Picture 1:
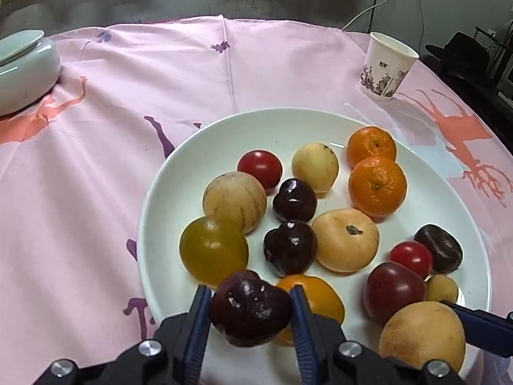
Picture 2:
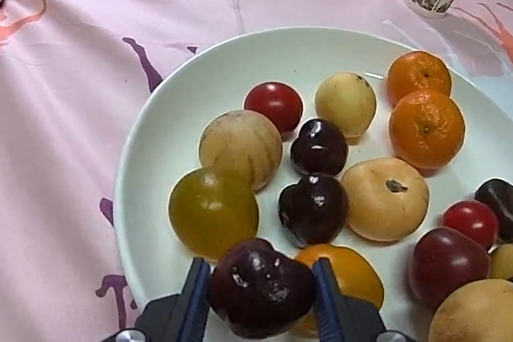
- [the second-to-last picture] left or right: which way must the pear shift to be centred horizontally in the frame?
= left
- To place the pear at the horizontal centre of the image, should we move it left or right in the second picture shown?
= left
